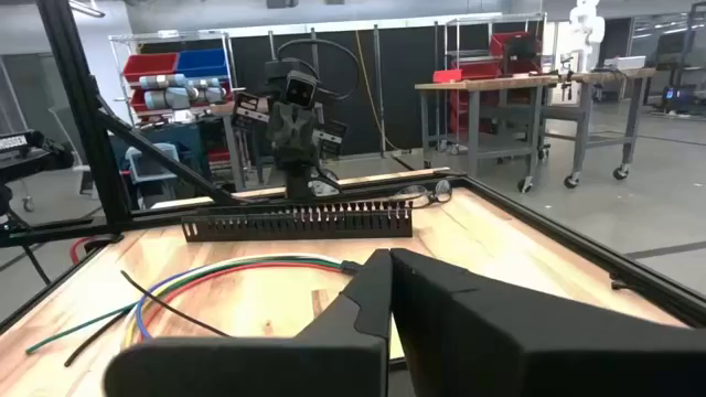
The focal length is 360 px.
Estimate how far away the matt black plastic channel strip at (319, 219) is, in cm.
63.9
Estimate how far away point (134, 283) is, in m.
0.468
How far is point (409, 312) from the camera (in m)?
0.083
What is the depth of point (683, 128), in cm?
461.3
